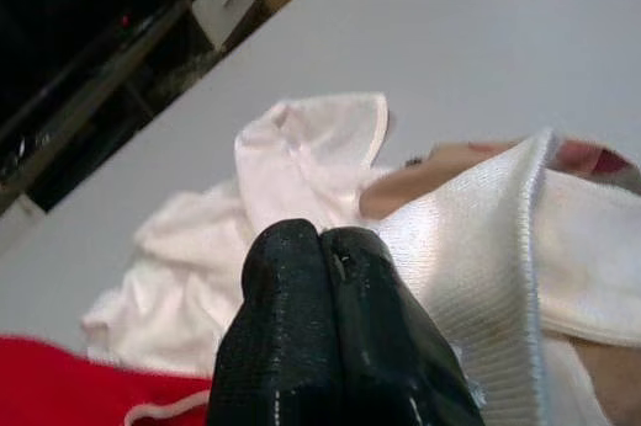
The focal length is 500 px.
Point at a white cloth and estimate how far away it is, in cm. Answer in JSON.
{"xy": [305, 156], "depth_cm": 41.2}
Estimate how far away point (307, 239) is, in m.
0.085
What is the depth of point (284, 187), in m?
0.371
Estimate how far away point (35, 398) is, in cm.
36.5
